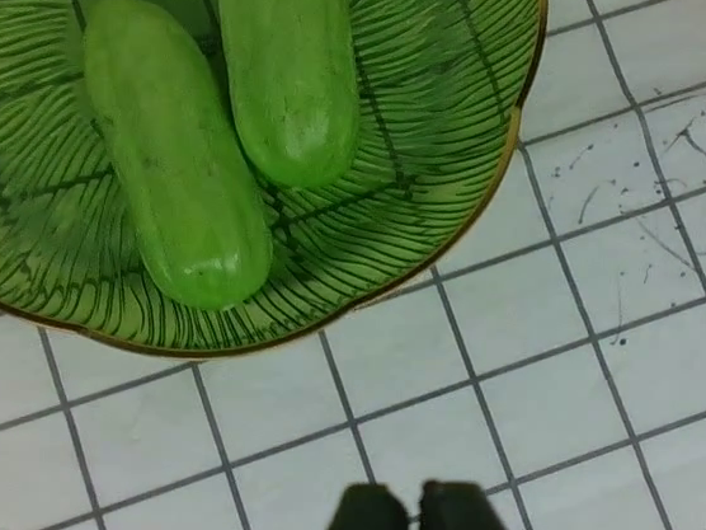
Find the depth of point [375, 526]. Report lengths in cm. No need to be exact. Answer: 10 cm
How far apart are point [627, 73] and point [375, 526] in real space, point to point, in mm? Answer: 368 mm
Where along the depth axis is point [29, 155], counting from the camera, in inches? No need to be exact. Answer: 17 in
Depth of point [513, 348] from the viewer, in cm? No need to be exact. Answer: 42 cm
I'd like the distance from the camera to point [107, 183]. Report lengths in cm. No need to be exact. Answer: 43 cm
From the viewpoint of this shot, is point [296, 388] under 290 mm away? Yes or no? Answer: no
